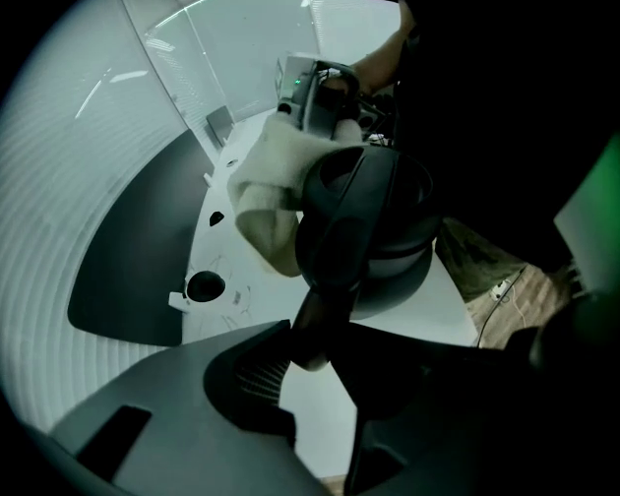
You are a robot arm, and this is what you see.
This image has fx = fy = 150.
Input: Which has the lower depth value, pixel (274, 332) or pixel (195, 237)?
Output: pixel (274, 332)
Input: Give the depth of pixel (185, 209) relative to the camera. I need it in centimeters. Round it. Just the number.
Output: 39
Input: Pixel (195, 237) and pixel (263, 320): distance, in centimeters? Round it. Just the number.
Output: 37
Input: need distance pixel (185, 209) to pixel (281, 312)
I need it in centimeters. Round it. Just the number.
Output: 45
